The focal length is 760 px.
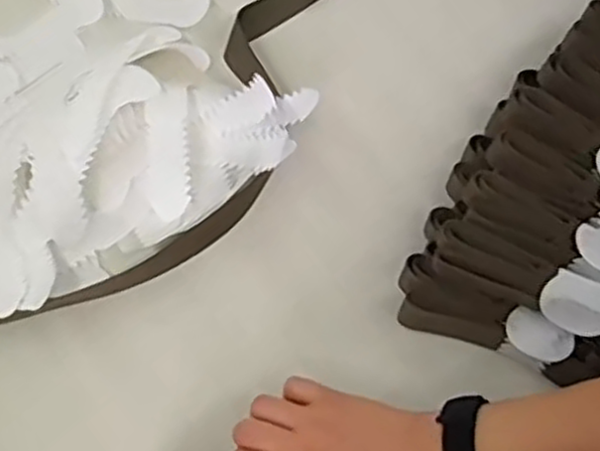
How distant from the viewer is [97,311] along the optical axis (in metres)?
0.607

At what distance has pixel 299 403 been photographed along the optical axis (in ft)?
1.745

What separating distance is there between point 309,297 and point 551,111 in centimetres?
25.3

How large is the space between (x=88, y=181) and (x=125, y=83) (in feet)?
0.315

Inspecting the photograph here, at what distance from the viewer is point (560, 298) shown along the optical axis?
56.5cm

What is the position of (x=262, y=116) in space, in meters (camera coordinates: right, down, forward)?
(-0.035, -0.099, 0.688)

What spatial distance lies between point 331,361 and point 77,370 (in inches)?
7.87

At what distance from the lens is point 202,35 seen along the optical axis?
0.763 metres

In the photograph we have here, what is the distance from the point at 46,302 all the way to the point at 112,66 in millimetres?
237

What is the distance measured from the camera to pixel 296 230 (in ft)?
2.200

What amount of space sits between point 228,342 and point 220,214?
0.354 feet

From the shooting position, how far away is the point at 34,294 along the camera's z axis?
1.951ft

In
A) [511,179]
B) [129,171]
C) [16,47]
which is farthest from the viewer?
[16,47]

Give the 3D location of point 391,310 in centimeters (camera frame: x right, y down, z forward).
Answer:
(7.5, 7.1, 64.4)

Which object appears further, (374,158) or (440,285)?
(374,158)

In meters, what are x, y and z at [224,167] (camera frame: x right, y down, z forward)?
(-0.068, -0.052, 0.673)

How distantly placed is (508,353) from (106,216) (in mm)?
355

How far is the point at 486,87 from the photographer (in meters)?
0.753

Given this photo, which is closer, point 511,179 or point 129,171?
point 511,179

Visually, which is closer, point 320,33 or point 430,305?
point 430,305

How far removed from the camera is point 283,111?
0.682m

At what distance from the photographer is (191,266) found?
2.097 ft

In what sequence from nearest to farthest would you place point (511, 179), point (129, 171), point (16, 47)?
point (511, 179), point (129, 171), point (16, 47)
